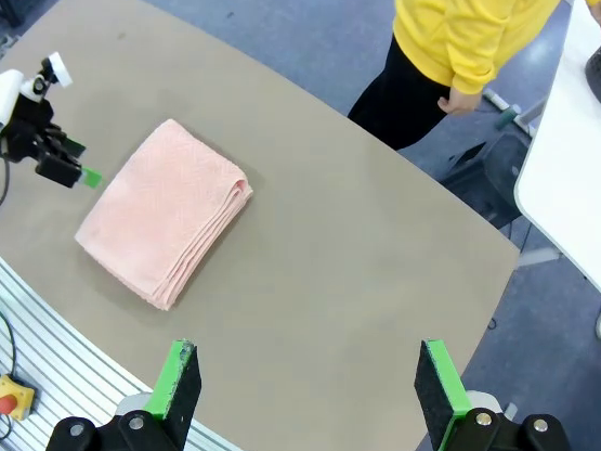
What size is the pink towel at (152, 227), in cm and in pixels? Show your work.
Actual size ≈ 24.6 cm
Endpoints: (117, 276), (210, 148)
Size in the image = √((210 - 117)² + (276 - 148)²) = 158 px
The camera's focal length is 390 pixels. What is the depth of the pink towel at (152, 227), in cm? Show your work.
Distance from the camera = focal length × actual size / size in the image = 390 × 24.6 / 158 = 60.7 cm
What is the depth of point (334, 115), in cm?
70.7
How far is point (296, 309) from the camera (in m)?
0.645
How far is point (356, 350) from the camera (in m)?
0.646
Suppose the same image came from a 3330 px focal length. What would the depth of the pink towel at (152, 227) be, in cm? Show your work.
Distance from the camera = focal length × actual size / size in the image = 3330 × 24.6 / 158 = 518.5 cm
